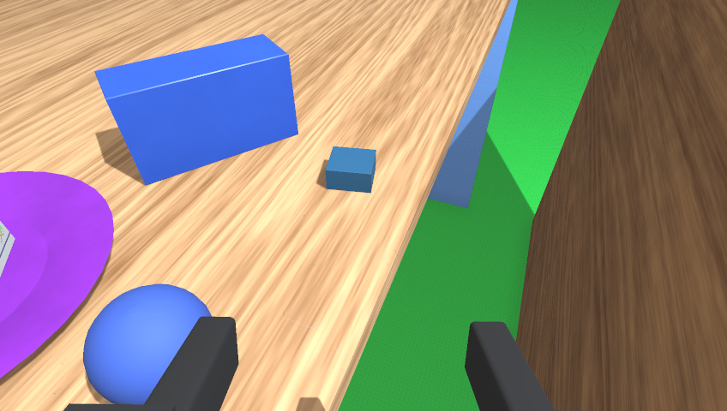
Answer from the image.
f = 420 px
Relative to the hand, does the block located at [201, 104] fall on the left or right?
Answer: Left.
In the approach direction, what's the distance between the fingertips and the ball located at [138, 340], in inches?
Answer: 2.8 in.
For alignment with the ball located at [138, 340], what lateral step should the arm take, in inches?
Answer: Left by 4.2 in.
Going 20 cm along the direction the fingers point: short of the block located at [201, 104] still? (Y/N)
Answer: Y.
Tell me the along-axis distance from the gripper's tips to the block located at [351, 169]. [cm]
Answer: 25.7 cm.
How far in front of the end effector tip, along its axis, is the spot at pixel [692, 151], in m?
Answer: 0.257 m.
